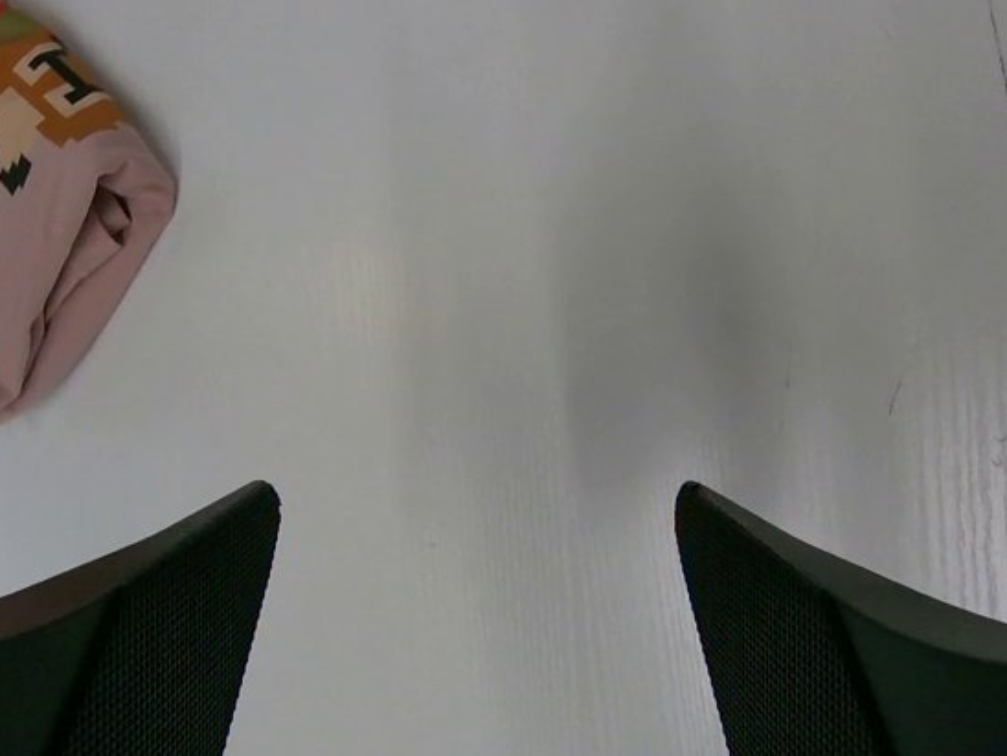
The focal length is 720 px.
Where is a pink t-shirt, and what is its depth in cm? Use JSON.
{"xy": [17, 203], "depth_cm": 36.1}
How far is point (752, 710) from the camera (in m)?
0.106
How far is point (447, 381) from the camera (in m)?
0.304
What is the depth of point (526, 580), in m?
0.291
